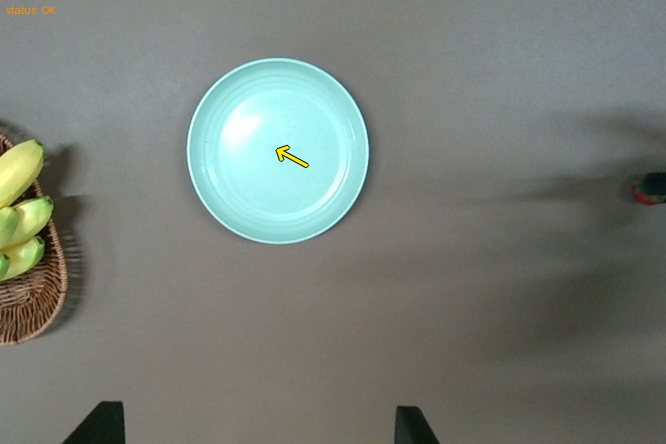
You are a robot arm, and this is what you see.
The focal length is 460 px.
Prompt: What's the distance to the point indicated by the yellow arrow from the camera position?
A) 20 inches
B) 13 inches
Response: A) 20 inches

